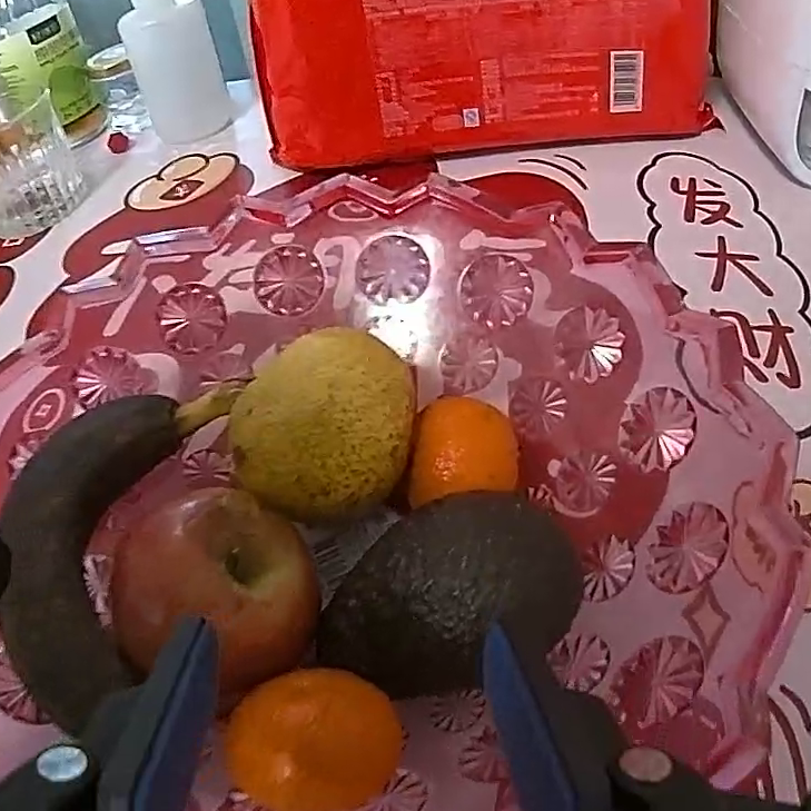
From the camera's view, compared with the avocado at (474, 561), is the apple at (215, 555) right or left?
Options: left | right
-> left
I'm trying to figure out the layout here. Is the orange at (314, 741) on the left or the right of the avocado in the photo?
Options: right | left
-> left
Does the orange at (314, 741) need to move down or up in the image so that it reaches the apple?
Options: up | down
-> up
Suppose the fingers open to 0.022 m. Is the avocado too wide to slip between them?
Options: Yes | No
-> Yes
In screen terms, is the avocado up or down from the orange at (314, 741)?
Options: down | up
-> up
